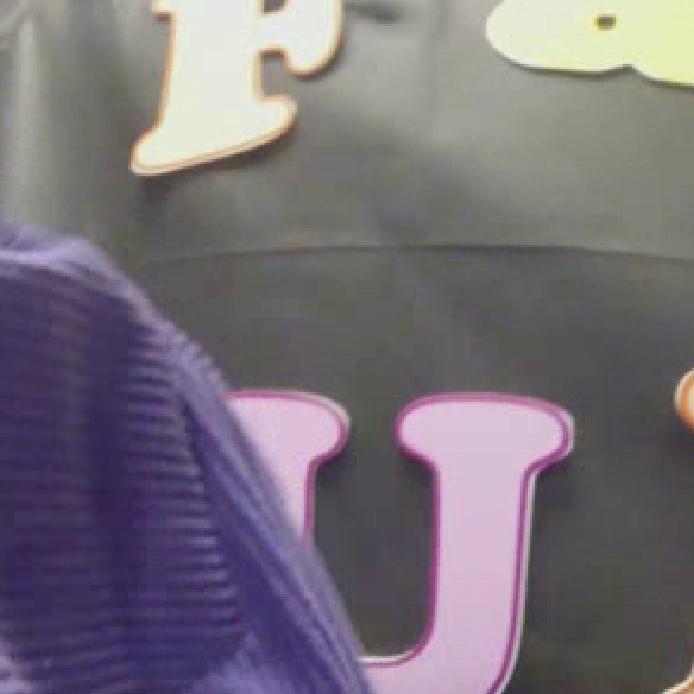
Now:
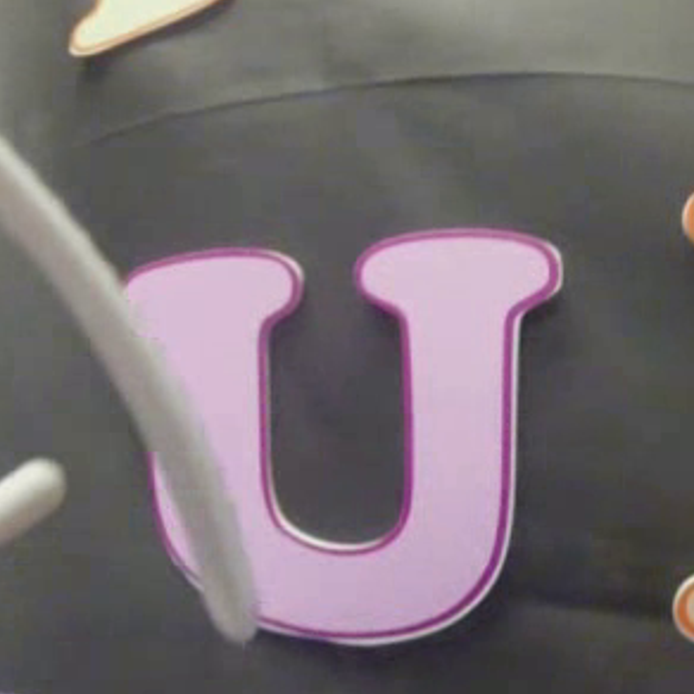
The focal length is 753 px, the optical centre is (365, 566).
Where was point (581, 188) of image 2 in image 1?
[593, 359]
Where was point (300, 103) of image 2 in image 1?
[352, 258]
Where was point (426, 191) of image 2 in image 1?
[461, 353]
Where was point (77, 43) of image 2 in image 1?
[138, 161]
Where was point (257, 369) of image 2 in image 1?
[306, 502]
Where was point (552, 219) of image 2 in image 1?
[567, 387]
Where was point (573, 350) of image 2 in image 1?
[579, 501]
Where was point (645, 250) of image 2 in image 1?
[645, 416]
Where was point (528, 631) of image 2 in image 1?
out of view
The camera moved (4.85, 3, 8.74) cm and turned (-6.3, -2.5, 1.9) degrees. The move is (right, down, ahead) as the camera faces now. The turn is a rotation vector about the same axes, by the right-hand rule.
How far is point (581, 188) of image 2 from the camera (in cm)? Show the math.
Match in image 1: (593, 359)
Lens distortion: too large to triangulate
Estimated depth: about 38.4 cm
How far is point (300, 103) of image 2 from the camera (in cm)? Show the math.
Match in image 1: (352, 258)
Lens distortion: too large to triangulate
Estimated depth: about 43.2 cm
